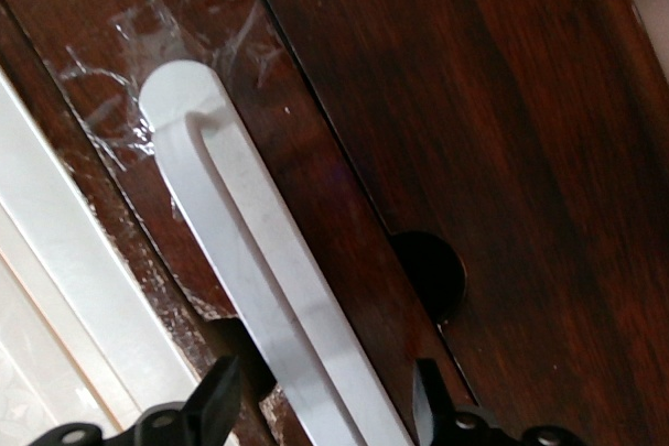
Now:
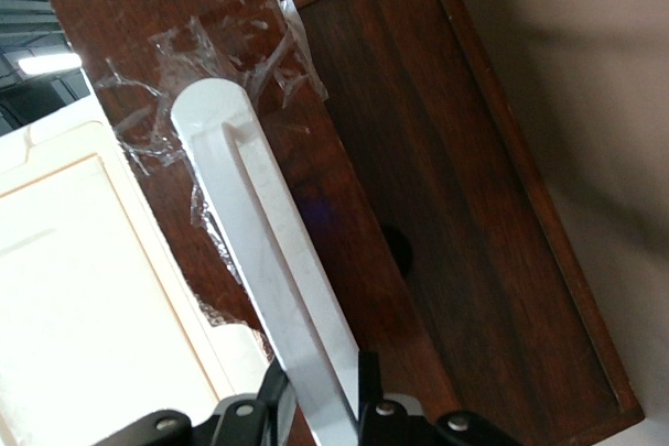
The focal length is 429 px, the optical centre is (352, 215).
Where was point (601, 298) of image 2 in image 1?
out of view
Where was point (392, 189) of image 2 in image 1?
[429, 170]
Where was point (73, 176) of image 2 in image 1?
out of view
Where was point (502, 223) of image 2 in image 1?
[618, 216]
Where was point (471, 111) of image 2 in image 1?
[567, 21]
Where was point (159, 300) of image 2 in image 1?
[60, 366]
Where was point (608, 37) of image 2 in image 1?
out of view
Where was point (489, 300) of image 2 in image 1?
[594, 342]
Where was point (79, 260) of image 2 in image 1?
out of view
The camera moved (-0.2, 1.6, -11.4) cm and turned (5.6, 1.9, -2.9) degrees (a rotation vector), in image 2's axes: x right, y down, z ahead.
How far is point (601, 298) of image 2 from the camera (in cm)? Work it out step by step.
In image 1: out of view, so can't triangulate
Depth ≈ 27.6 cm
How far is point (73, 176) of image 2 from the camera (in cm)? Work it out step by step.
In image 1: out of view, so can't triangulate
Depth ≈ 26.6 cm
